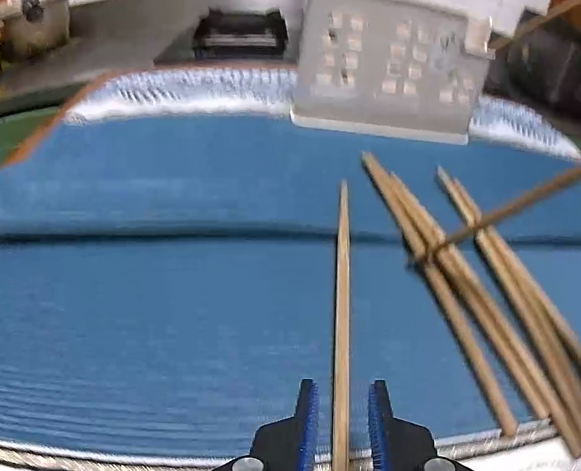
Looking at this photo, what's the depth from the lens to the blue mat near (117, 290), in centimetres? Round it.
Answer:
20 cm.
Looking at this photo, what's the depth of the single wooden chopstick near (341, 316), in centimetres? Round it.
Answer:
19 cm.
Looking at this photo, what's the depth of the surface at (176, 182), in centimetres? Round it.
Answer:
27 cm.
